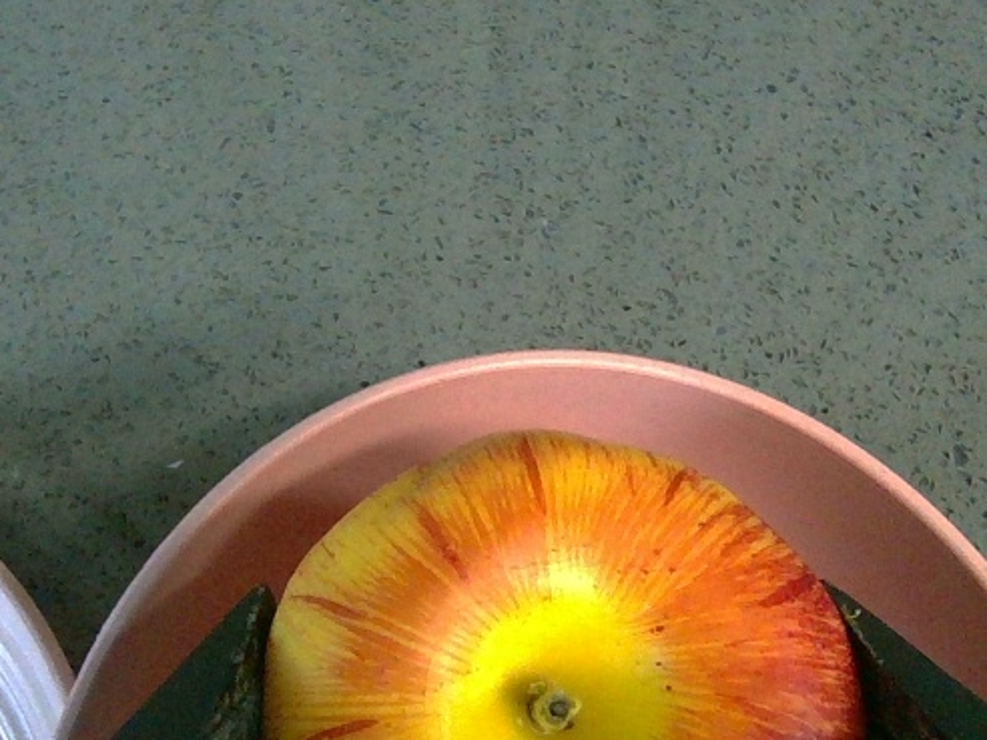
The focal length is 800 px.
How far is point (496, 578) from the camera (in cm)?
7.9
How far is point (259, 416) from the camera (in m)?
0.18
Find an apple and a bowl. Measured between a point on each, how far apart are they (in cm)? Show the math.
Apple: at (556, 676), depth ~ 7.8 cm
Bowl: at (853, 518), depth ~ 11.9 cm
Gap in the image plane ~ 5.1 cm
Depth gap = 11.9 - 7.8 = 4.1 cm
Distance = sqrt(gap in the image plane**2 + depth gap**2) = sqrt(5.1**2 + 4.1**2) = 6.5 cm
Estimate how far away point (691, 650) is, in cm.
7.7
